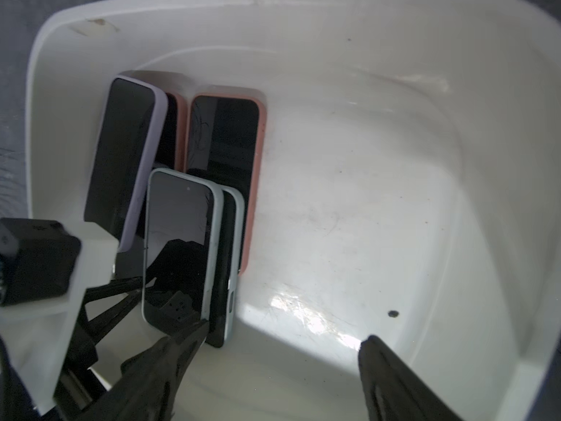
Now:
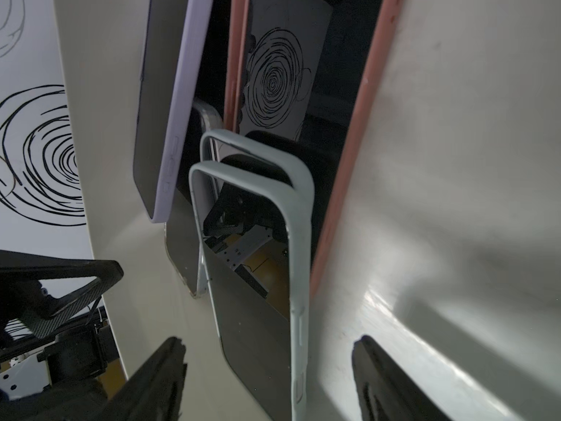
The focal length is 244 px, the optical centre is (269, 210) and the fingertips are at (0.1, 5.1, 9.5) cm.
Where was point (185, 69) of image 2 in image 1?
[151, 144]
